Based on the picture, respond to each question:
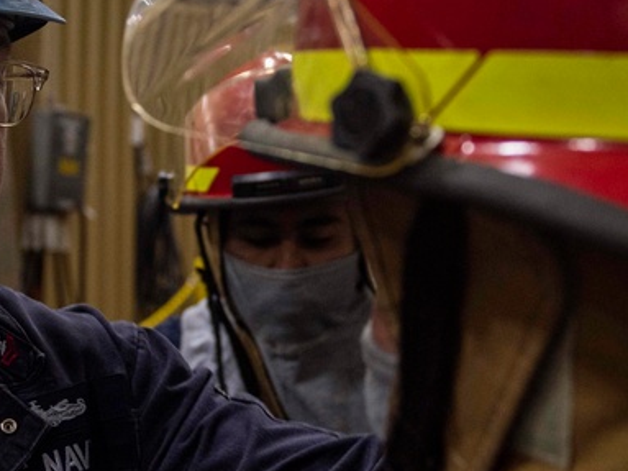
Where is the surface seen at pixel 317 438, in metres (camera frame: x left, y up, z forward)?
(0.00, -0.30, 1.75)

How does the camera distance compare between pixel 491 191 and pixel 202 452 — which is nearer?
pixel 491 191

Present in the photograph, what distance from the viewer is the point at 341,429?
2.81m

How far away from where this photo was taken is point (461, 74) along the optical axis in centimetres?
87

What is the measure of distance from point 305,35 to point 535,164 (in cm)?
28

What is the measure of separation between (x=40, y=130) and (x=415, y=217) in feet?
12.8

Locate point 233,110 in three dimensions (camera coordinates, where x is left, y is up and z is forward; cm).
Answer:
(12, 18, 176)

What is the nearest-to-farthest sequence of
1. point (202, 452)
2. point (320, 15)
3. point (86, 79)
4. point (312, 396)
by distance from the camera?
point (320, 15)
point (202, 452)
point (312, 396)
point (86, 79)

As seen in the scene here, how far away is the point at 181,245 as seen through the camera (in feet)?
20.6

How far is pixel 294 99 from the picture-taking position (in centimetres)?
101

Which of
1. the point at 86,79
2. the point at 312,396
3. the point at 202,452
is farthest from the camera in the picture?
the point at 86,79

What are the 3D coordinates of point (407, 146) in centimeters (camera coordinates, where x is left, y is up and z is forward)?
(-6, 6, 85)

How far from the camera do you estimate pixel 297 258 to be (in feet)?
9.04

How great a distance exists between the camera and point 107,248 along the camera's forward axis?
5.39 metres

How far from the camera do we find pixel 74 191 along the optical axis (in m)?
4.83

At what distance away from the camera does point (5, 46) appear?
1.98 metres

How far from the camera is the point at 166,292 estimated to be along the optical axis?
5651 mm

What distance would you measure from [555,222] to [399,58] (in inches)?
7.9

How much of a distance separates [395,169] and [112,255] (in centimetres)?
470

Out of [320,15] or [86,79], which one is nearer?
[320,15]

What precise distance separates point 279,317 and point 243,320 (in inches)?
4.4

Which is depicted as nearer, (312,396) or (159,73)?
(159,73)

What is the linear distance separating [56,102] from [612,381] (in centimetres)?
423
